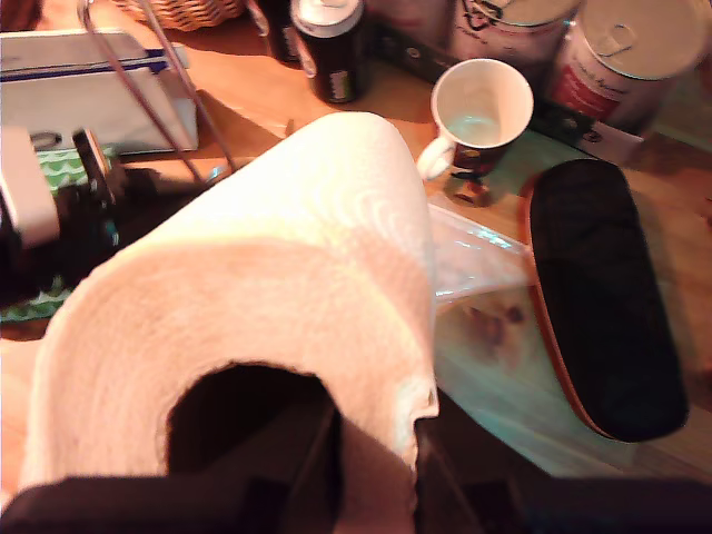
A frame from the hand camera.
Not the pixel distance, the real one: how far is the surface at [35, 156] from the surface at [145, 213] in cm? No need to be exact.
~9 centimeters
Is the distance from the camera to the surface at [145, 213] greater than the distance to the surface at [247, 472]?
Yes.
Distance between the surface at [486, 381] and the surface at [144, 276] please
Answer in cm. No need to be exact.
I get 40 centimeters.
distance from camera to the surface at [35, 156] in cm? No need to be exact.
The depth is 30 centimeters.
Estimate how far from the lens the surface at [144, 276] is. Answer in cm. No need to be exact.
Around 9 centimeters.
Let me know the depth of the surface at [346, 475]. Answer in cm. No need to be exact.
It's 11 centimeters away.
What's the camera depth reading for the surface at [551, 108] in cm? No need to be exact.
About 46 centimeters.
